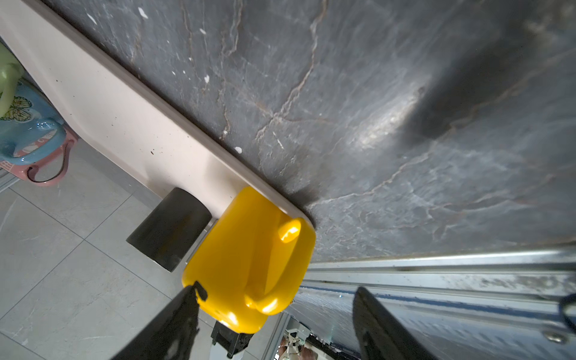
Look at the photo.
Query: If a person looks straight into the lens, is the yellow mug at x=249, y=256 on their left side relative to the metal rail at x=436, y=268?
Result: no
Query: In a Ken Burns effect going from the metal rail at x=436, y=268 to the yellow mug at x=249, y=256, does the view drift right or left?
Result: left
